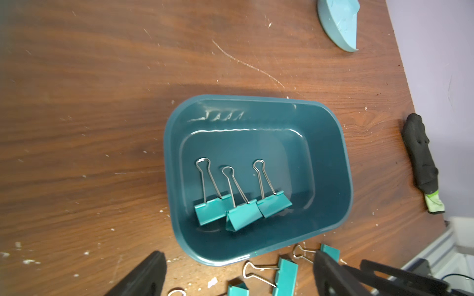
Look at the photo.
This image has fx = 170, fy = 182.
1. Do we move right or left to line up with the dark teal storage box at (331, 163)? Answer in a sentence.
The lateral correction needed for the dark teal storage box at (331, 163) is to the right.
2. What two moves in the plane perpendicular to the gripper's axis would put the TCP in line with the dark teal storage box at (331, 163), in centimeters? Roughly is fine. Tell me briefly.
Move the gripper 15 centimeters right and 4 centimeters down.
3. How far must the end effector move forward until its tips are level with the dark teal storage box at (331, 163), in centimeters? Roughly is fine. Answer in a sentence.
For the fingertips to be even with the dark teal storage box at (331, 163), the arm must advance 17 centimeters.
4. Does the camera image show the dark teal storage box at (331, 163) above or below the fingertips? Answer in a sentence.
The dark teal storage box at (331, 163) appears above the fingertips in the camera image.
